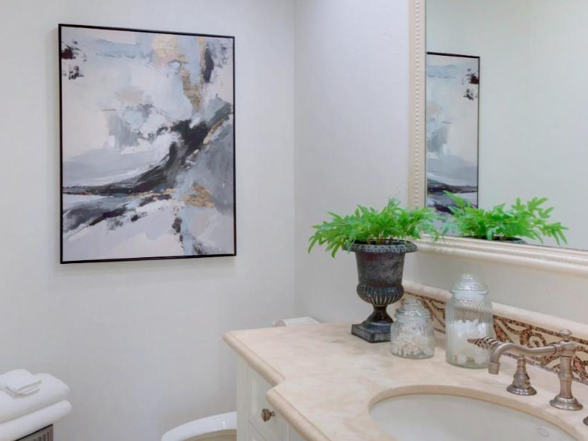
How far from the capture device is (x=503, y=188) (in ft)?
4.96

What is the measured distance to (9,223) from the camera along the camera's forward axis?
7.39 ft

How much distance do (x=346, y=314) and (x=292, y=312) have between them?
56 cm

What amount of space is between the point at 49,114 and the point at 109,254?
657mm

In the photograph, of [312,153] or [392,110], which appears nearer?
[392,110]

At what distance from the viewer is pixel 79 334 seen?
7.80 ft

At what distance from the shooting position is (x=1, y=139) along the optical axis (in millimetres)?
2228

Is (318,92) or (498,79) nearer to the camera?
(498,79)

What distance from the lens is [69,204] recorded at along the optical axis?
232 centimetres

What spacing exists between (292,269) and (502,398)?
5.41 feet

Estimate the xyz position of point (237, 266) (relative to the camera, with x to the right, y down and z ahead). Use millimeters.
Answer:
(-272, 221, 2648)

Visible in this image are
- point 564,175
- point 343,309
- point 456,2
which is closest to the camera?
point 564,175

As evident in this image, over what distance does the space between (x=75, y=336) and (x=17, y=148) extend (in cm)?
85

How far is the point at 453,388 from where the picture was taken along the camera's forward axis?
4.11 ft

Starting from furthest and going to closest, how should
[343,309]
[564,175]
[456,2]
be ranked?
[343,309] > [456,2] > [564,175]

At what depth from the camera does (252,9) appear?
8.69 feet

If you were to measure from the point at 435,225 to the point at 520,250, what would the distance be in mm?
333

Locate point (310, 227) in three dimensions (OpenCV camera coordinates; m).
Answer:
(0.07, 0.03, 2.57)

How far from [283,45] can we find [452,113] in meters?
1.29

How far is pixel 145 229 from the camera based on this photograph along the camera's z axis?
2440 millimetres

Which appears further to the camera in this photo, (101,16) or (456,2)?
(101,16)

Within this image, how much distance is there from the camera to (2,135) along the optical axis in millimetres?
2232

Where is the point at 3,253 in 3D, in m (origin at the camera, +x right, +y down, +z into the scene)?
(-1.22, 0.14, 2.24)
